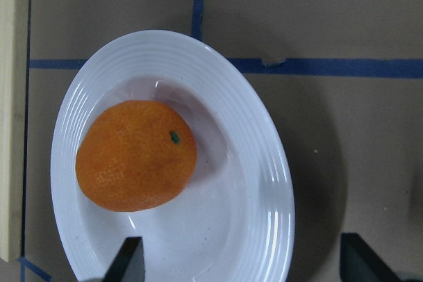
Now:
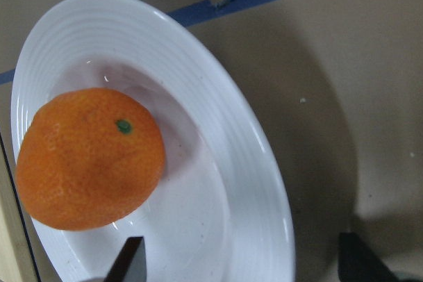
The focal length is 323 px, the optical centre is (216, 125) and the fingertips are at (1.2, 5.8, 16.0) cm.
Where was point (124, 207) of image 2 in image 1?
[158, 200]
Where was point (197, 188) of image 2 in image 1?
[212, 198]
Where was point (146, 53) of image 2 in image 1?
[207, 86]
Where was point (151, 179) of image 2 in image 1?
[184, 183]
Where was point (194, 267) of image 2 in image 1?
[192, 263]
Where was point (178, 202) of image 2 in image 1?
[192, 206]
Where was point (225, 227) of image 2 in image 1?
[230, 235]
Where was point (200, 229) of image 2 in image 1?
[205, 232]
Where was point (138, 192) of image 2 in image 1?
[173, 191]
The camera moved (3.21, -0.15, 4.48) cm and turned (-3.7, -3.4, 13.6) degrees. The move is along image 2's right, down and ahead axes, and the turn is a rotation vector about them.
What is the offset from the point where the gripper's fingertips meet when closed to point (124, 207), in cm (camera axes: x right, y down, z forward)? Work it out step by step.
Match in image 1: (158, 200)
Lens distortion: small
With the camera's turn undone = (158, 200) rotated by (3.7, 3.4, -13.6) degrees = (194, 187)
Shift in x = 194 − 124 = 70 px
Pixels from centre = 194 − 216 = -22 px
Depth = (focal length × move right − pixels from centre × move ahead) ÷ shift = (323 × 3.21 − (-22) × 4.48) ÷ 70 = (1036.83 − (-98.56)) ÷ 70 = 1135.39 ÷ 70 = 16.2 cm
Right of the camera = (x − centre x) × depth ÷ focal length = (124 − 216) × 16.2 ÷ 323 = -4.6 cm
Down from the camera = (y − centre y) × depth ÷ focal length = (207 − 125) × 16.2 ÷ 323 = 4.1 cm
From the fingertips = (right, down, depth) − fingertips = (-4.6, 4.1, 16.2) − (1.2, 5.8, 16.0) = (-5.8, -1.7, 0.2) cm
If I closed now, would that point be between the fingertips? no
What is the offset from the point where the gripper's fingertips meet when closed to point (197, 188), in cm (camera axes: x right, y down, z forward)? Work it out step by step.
Match in image 1: (212, 198)
Lens distortion: small
With the camera's turn undone = (212, 198) rotated by (3.7, 3.4, -13.6) degrees = (246, 173)
Shift in x = 246 − 197 = 49 px
Pixels from centre = 246 − 216 = 30 px
Depth = (focal length × move right − pixels from centre × move ahead) ÷ shift = (323 × 3.21 − 30 × 4.48) ÷ 49 = (1036.83 − 134.4) ÷ 49 = 902.43 ÷ 49 = 18.4 cm
Right of the camera = (x − centre x) × depth ÷ focal length = (197 − 216) × 18.4 ÷ 323 = -1.1 cm
Down from the camera = (y − centre y) × depth ÷ focal length = (188 − 125) × 18.4 ÷ 323 = 3.6 cm
From the fingertips = (right, down, depth) − fingertips = (-1.1, 3.6, 18.4) − (1.2, 5.8, 16.0) = (-2.3, -2.2, 2.4) cm
If I closed now, would that point be between the fingertips? no
